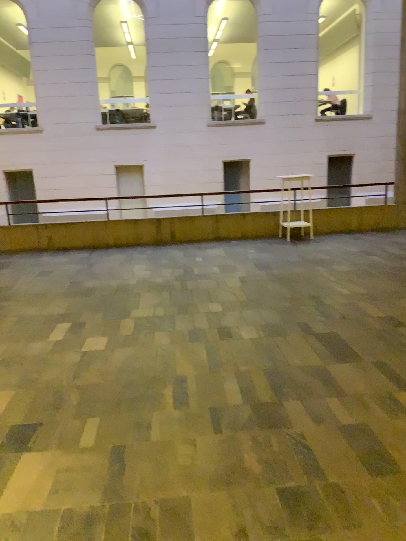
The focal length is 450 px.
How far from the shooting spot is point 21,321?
4.50m

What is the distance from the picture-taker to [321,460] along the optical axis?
2256mm

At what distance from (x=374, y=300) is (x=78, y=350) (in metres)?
3.05

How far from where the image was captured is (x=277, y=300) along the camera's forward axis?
4.86 meters

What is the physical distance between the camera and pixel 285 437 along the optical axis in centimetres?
246

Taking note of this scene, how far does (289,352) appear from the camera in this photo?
3537 millimetres

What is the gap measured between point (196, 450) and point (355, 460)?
0.81 meters

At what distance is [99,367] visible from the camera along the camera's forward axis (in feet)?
11.2

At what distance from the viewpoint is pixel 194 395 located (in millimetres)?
2961

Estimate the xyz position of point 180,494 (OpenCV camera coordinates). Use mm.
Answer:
(-103, 1059, 2072)

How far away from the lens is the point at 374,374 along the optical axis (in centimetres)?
314

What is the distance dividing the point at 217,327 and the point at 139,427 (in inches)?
65.0

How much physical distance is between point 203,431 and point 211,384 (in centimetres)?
55

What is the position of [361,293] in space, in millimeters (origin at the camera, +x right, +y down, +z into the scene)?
(1770, 324, 4996)

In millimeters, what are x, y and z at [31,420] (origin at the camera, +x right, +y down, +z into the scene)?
(-1037, 950, 2740)

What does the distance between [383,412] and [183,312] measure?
2.33 m

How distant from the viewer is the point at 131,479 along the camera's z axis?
7.18 feet

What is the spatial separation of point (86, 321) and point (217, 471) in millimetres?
2580
